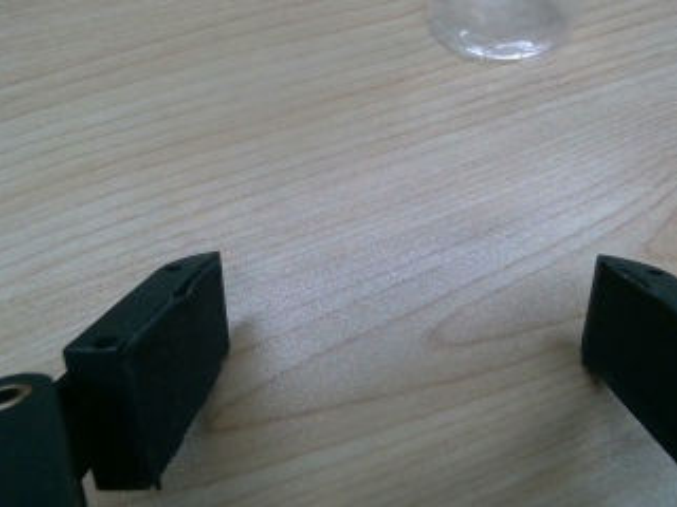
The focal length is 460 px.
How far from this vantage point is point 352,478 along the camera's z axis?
8.9 centimetres

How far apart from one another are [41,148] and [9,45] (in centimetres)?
5.1

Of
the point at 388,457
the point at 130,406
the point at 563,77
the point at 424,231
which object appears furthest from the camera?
the point at 563,77

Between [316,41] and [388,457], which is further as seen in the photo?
[316,41]

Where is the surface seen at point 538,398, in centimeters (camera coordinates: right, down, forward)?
(4.2, 3.1, 9.4)

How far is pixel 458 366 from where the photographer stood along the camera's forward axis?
0.10m

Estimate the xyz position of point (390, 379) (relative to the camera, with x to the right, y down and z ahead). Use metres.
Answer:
(0.011, 0.027, 0.098)

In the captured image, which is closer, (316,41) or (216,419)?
(216,419)

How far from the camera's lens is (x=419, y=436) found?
0.303 ft

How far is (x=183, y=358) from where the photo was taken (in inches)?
2.94

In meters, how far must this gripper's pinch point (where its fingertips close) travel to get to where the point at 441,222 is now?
0.02

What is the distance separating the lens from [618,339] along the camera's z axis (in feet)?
0.26

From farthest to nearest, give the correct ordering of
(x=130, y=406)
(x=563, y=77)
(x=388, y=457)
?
(x=563, y=77)
(x=388, y=457)
(x=130, y=406)

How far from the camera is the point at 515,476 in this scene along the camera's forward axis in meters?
0.09

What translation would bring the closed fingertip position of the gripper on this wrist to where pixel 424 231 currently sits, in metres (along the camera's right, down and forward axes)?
(0.006, -0.013, 0.002)

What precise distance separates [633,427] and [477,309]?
39 mm

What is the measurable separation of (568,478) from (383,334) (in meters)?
0.05

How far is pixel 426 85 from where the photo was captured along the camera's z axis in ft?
0.46

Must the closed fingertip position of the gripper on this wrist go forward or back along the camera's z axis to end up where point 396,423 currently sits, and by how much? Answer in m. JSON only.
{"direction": "back", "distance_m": 0.019}

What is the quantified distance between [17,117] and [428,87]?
0.401ft

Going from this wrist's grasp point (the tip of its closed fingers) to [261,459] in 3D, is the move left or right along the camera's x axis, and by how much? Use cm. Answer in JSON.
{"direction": "left", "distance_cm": 3.1}

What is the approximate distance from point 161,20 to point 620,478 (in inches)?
7.26

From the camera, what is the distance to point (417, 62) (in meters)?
0.14

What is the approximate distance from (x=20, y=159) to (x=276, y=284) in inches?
3.30

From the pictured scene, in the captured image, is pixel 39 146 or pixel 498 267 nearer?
pixel 498 267

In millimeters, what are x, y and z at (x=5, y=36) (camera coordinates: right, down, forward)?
(-111, -72, 158)

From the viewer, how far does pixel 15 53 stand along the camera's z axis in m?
0.15
